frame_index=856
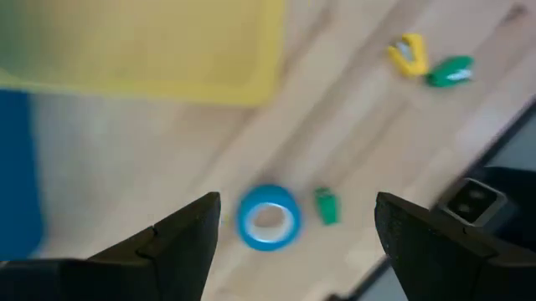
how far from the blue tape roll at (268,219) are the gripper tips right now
It's 16.2 cm.
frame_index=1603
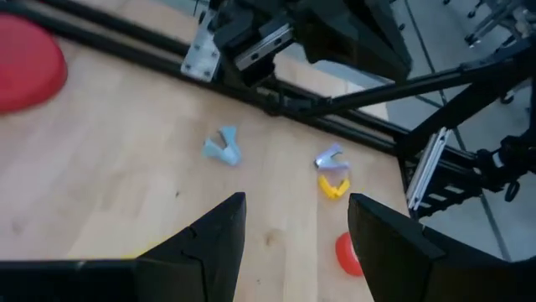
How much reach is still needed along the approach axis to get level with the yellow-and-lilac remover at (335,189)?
About 28.4 cm, forward only.
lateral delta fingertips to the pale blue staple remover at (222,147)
About 8.1 cm to the left.
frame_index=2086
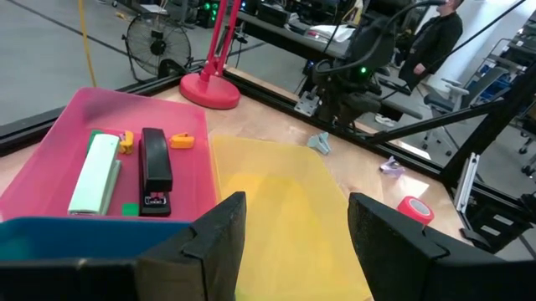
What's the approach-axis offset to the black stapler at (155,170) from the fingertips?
20.0 cm from the fingertips.
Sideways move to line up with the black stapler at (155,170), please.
About 14.8 cm to the left.
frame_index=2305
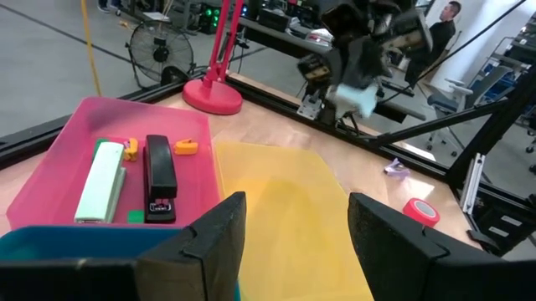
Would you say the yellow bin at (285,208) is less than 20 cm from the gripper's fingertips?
nope
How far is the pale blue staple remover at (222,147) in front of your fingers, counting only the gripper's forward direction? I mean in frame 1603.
About 28.7 cm along the axis.
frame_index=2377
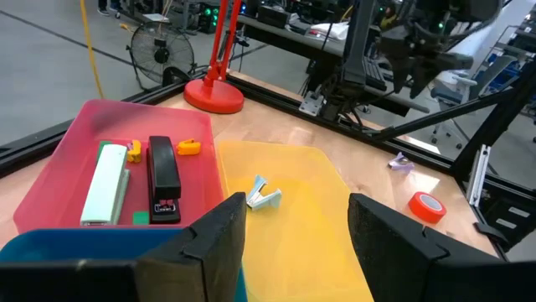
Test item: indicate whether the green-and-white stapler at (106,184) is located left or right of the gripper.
Left, judging by the image.
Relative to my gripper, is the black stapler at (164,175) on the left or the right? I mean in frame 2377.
Left, I think.
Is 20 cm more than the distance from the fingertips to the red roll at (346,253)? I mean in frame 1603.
nope
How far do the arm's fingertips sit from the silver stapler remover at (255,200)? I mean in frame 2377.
29.7 cm from the fingertips.
